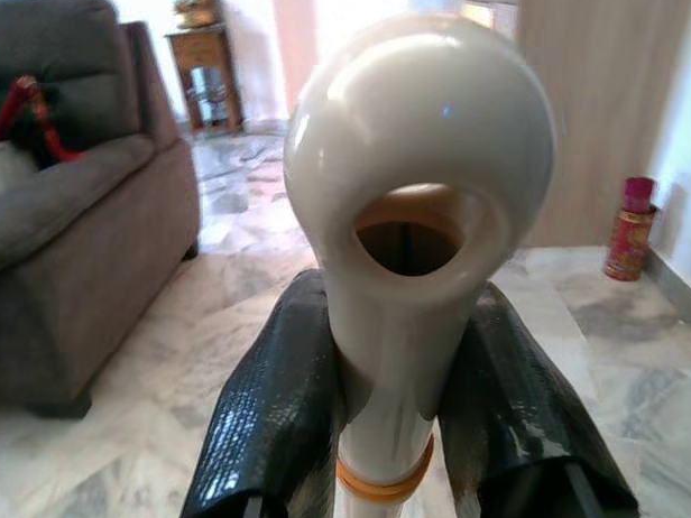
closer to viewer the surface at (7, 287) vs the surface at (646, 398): The surface at (7, 287).
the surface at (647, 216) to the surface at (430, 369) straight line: 148 cm.
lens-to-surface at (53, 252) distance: 96 cm.
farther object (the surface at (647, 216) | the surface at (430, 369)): The surface at (647, 216).
